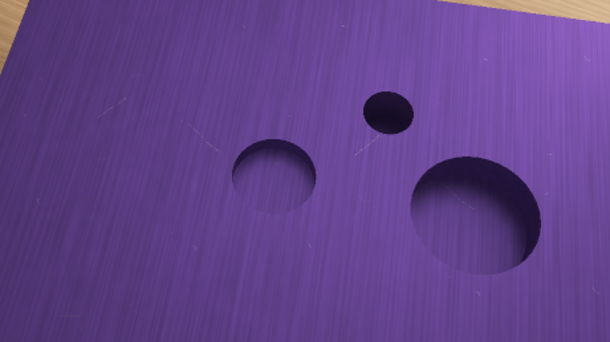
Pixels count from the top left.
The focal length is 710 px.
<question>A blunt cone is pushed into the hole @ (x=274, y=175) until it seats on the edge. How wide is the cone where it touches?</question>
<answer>1.0 inches</answer>
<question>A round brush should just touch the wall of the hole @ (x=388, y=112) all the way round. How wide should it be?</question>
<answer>0.6 inches</answer>
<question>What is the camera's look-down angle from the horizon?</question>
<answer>62°</answer>
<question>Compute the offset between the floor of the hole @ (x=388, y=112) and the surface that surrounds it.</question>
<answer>0.6 inches</answer>
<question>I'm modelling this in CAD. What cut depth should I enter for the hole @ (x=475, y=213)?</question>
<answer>0.5 inches</answer>
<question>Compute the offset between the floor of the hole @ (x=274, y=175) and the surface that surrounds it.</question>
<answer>0.2 inches</answer>
